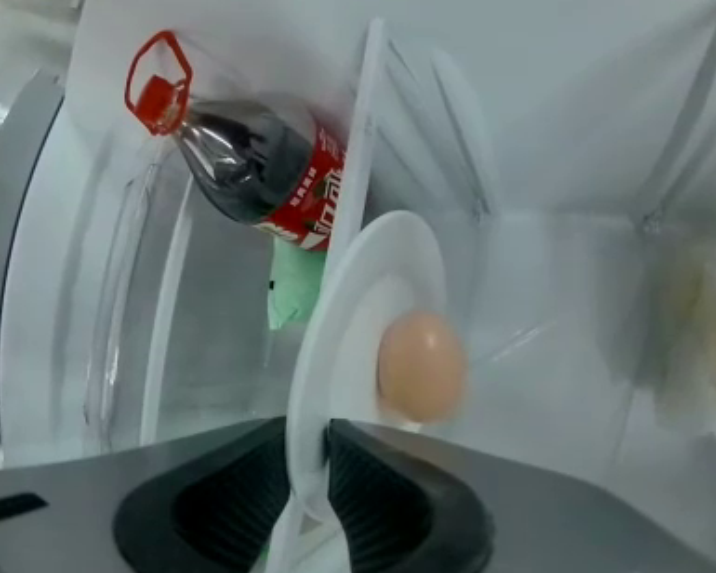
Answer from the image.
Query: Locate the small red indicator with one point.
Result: Not in this picture.
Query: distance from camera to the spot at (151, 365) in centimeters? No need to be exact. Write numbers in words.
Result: Nineteen centimetres.
